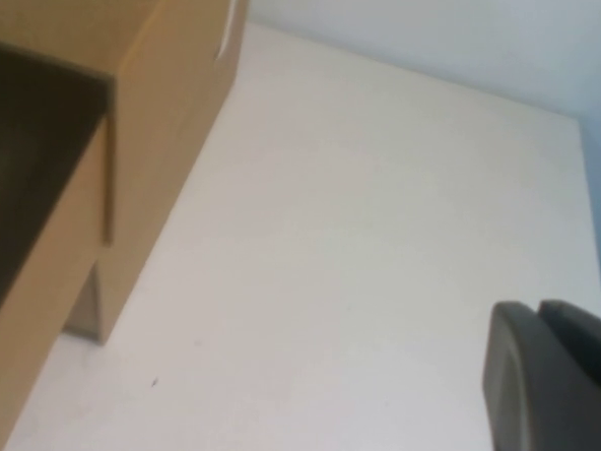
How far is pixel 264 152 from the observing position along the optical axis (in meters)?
0.677

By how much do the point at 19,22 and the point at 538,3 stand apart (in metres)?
0.604

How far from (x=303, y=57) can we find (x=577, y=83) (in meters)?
0.346

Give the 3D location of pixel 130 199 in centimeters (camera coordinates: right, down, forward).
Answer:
(-11.0, -1.7, 39.8)

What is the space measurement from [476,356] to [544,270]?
144mm

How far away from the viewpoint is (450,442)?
520 mm

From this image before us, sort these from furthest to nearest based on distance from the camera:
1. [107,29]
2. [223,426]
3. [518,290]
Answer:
[518,290] > [223,426] > [107,29]

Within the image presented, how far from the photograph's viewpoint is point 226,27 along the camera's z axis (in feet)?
1.759

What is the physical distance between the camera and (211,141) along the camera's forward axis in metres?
0.670

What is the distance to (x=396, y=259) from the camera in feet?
2.050

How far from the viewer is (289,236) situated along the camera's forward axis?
0.616 m

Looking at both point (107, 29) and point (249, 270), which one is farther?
point (249, 270)

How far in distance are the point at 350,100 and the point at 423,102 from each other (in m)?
0.098

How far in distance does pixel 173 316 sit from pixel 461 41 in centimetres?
49.4

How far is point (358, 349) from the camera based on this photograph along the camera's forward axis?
1.820 ft

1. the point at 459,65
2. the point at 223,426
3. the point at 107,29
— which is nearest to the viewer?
the point at 107,29

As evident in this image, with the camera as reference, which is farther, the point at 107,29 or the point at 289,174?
the point at 289,174

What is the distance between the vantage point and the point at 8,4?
29.4cm

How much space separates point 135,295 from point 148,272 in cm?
2.6

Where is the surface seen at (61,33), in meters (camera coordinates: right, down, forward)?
(-0.112, -0.090, 0.290)

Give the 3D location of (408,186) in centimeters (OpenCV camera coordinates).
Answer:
(12.1, -4.4, 68.9)

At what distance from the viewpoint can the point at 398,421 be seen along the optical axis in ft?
1.711

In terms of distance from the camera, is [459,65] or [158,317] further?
[459,65]
